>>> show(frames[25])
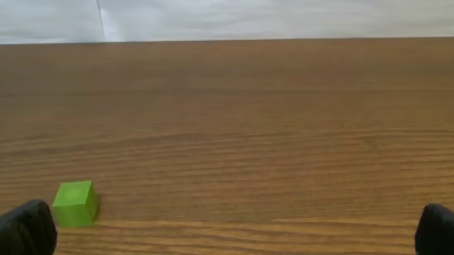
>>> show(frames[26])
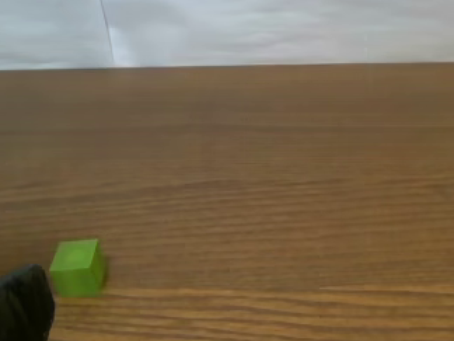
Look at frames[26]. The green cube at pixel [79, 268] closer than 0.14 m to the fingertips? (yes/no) No
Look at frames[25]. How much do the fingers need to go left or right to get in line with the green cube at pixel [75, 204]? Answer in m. 0.128 m left
